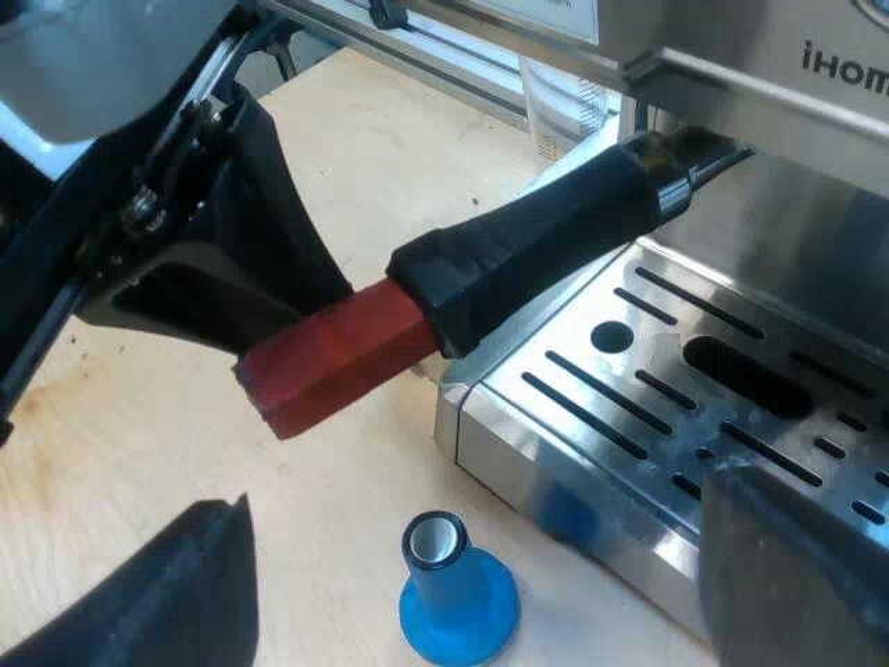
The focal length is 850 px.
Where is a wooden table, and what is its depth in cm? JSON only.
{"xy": [165, 446], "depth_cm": 45.0}
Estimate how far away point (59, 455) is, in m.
0.46
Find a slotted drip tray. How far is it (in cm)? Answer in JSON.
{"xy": [724, 402], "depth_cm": 34.5}
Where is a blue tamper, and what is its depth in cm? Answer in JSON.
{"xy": [452, 589], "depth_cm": 31.9}
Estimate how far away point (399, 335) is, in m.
0.22
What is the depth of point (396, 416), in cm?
43.8
